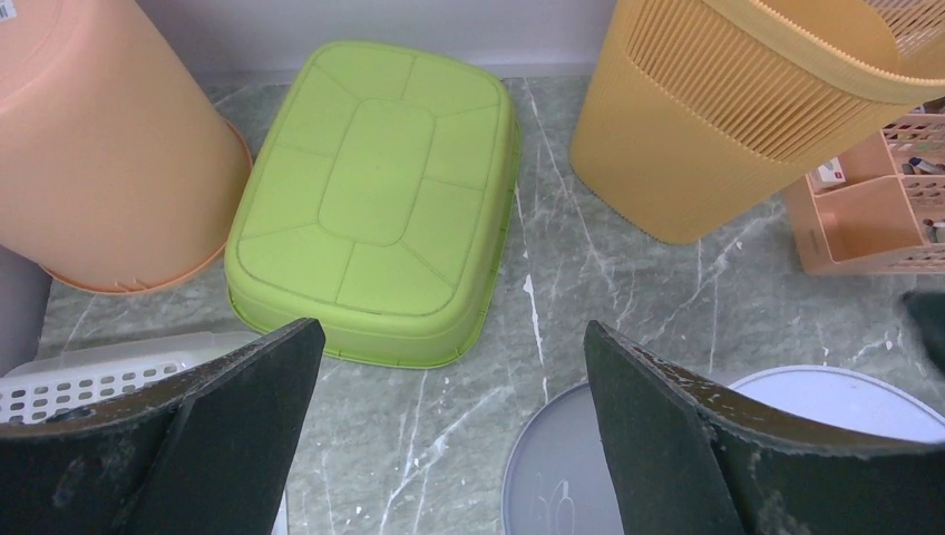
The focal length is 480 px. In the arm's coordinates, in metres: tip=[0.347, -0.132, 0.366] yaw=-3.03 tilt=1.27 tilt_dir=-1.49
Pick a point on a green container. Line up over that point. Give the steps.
Green container: pixel (366, 244)
Where the gripper would land: (438, 420)
Gap right in the image ≈ -0.074 m
Gap up in the image ≈ 0.151 m
Image right, in the arm's axes = (cos(yaw), sin(yaw)) = (cos(-3.03), sin(-3.03)) = (-0.994, -0.111)
Image up, in the arm's axes = (-sin(yaw), cos(yaw)) = (0.111, -0.994)
Move = gap right · image right + gap up · image up = -0.074 · (-0.994, -0.111) + 0.151 · (0.111, -0.994) = (0.090, -0.142) m
Goal = tip + move = (0.347, -0.132) + (0.090, -0.142) = (0.437, -0.274) m
Length of the move = √(0.090² + (-0.142)²) = 0.168 m
Lined up already (within 0.02 m)? 0.168 ≥ 0.02, so no
